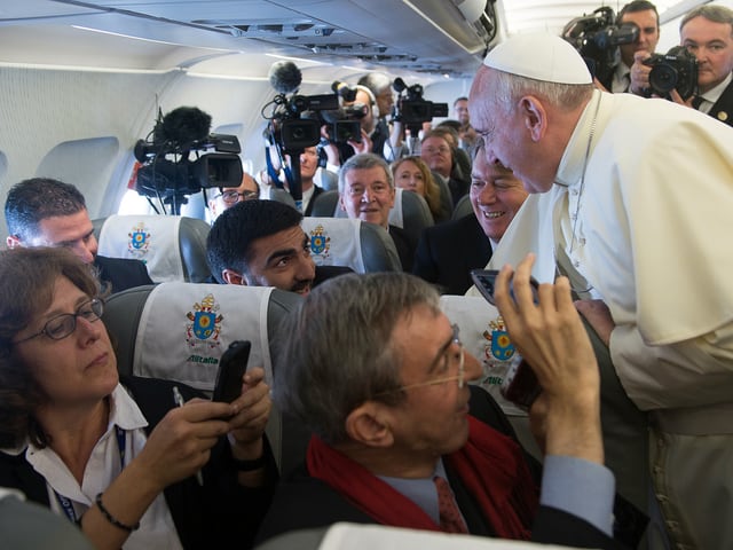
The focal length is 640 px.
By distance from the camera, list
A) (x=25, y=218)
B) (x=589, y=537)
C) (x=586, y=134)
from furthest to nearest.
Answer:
(x=25, y=218)
(x=586, y=134)
(x=589, y=537)

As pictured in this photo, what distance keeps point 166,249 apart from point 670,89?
119 inches

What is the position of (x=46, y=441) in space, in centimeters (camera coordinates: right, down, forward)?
(-78, 41, 156)

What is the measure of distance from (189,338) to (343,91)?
4812mm

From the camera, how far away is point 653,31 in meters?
4.61

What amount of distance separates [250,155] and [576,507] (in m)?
8.86

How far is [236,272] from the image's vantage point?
2.68 m

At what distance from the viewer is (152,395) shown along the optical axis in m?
1.80

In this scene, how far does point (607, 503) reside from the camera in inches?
42.7

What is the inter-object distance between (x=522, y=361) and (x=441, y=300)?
1.78ft

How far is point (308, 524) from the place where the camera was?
1.26 m

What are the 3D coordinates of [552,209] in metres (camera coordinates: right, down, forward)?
(0.61, -0.21, 2.09)

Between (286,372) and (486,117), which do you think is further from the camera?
(486,117)

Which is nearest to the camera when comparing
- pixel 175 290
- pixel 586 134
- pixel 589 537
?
pixel 589 537

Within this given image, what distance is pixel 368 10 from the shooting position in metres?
3.52

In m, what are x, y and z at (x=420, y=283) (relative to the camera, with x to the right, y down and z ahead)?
(0.12, 0.02, 1.43)

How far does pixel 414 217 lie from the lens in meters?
4.63

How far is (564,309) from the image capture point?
123 centimetres

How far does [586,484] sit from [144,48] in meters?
5.14

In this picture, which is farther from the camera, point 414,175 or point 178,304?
point 414,175

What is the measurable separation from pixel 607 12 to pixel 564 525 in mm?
4574

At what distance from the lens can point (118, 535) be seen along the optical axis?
1397 mm

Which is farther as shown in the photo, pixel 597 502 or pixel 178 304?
pixel 178 304
